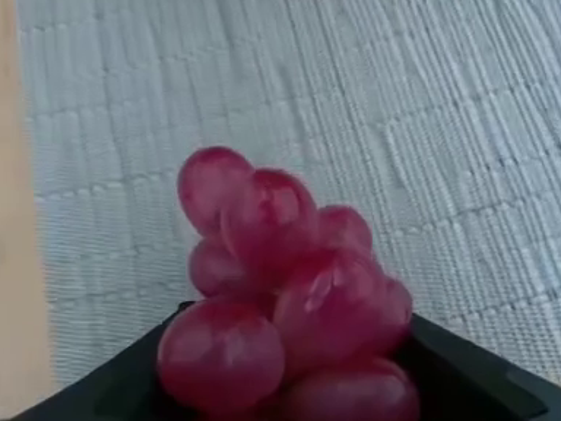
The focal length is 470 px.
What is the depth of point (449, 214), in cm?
11.7
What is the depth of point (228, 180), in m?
0.093
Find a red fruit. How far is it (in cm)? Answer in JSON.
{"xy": [221, 353], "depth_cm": 7.2}
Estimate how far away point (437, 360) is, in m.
0.079
